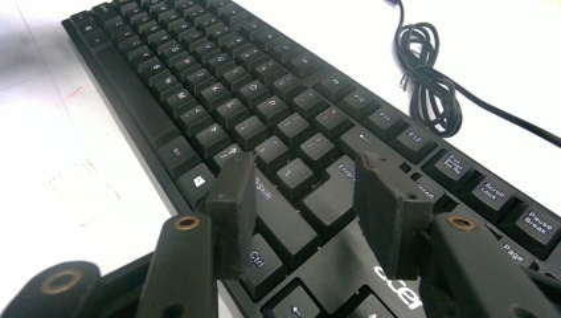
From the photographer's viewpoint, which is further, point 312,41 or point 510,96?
point 312,41

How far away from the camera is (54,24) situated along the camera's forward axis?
0.271 m

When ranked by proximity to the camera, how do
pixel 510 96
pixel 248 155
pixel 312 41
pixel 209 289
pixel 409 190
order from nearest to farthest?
pixel 209 289 < pixel 409 190 < pixel 248 155 < pixel 510 96 < pixel 312 41

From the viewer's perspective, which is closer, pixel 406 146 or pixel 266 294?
pixel 266 294

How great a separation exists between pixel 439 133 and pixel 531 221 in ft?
0.207

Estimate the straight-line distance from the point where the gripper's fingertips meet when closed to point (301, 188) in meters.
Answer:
0.025

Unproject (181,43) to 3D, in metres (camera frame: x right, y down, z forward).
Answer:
(-0.073, -0.086, 0.213)

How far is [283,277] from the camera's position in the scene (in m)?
0.117

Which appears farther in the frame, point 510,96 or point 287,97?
point 510,96

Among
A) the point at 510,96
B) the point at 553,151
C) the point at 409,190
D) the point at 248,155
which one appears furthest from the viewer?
the point at 510,96

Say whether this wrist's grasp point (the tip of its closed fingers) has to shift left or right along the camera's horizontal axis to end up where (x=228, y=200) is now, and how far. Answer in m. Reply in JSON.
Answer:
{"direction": "left", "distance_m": 0.022}

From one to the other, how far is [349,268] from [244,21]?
19.5 centimetres

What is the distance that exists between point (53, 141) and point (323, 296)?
0.191 meters

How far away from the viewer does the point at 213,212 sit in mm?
72

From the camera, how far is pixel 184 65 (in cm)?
19.3

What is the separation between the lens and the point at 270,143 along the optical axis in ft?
0.489

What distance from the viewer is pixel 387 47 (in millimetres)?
233

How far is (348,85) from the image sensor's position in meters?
0.172

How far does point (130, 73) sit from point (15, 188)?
9.6cm

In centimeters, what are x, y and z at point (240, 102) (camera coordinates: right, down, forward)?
(-2.3, -3.3, 16.8)

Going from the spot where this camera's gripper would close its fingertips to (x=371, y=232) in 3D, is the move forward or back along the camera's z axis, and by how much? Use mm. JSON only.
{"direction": "back", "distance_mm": 26}

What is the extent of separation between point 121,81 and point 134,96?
0.066 feet

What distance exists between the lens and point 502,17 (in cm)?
25.3

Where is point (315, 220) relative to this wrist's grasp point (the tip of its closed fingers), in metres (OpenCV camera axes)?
(0.007, 0.021, 0.014)

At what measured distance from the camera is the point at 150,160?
155 mm

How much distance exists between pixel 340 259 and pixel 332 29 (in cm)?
20.3

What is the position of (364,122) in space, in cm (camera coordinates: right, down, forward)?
(4.7, -2.0, 15.9)
